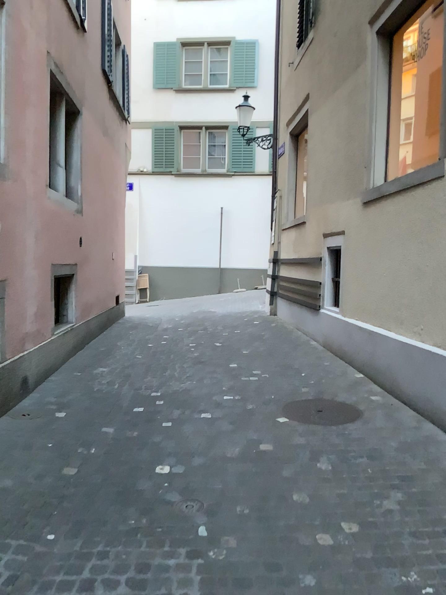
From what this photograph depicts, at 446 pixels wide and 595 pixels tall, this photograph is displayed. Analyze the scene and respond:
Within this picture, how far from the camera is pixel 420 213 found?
4.44 m

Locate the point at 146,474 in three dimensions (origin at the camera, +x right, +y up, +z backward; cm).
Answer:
(-48, -116, -313)

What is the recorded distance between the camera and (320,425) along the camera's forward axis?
12.9 ft

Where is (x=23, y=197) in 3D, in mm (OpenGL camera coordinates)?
(-1722, 809, -4277)

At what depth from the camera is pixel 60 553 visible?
7.58 feet

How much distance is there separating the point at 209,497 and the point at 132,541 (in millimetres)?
567

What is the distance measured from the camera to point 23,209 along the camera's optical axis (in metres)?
4.28

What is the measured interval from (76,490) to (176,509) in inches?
24.9

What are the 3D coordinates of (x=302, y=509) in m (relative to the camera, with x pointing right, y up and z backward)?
(0.44, -1.20, -2.71)

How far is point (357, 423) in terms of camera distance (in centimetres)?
396

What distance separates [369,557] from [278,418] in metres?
1.86

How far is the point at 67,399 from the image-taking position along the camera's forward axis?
453cm

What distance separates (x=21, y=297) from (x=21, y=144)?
133cm

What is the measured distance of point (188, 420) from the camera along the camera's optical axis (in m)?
4.11

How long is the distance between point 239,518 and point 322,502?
50 cm

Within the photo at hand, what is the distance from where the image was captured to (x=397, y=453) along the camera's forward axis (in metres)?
3.40

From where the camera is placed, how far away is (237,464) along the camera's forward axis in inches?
129

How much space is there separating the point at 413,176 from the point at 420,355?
1615 mm
